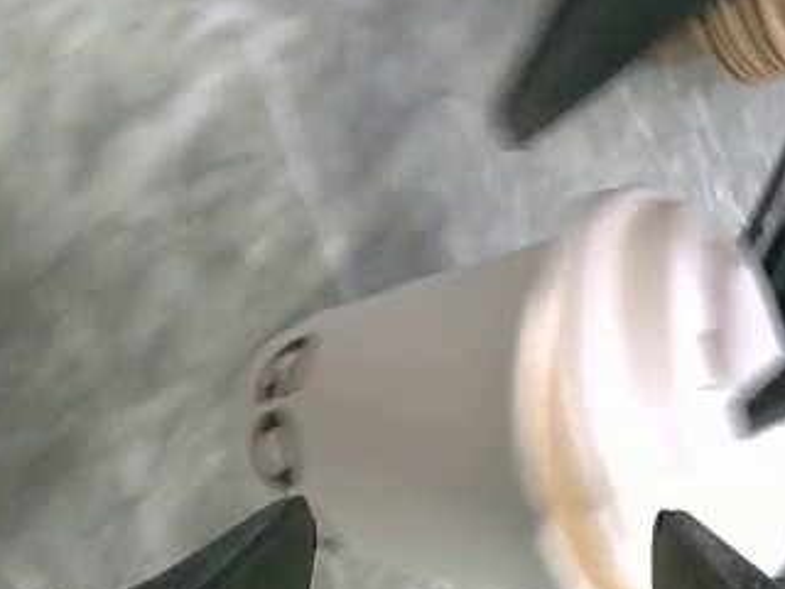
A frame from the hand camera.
To grasp the white lid at [670, 327], the jaws have to slide right.
The range from the camera to the white lid at [670, 327] is one hundred sixty-eight millimetres.
